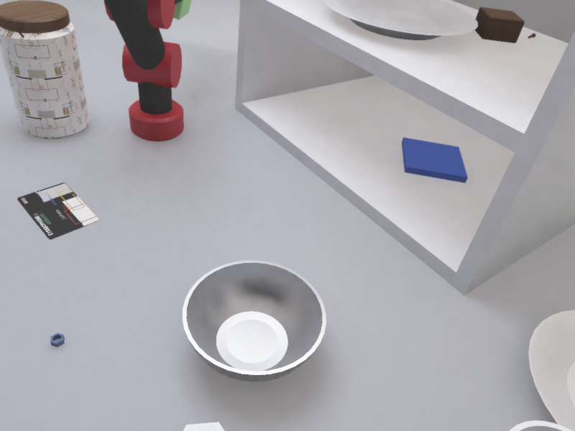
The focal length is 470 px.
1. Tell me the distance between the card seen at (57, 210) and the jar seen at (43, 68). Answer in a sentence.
They're about 7.1 inches apart.
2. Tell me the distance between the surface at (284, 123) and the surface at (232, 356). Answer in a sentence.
They're about 15.6 inches apart.
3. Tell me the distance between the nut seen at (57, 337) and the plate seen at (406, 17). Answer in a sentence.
They're about 21.1 inches apart.
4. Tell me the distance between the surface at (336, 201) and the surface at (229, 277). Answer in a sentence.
They're about 8.3 inches apart.
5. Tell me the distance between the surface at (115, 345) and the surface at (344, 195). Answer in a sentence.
They're about 12.8 inches apart.
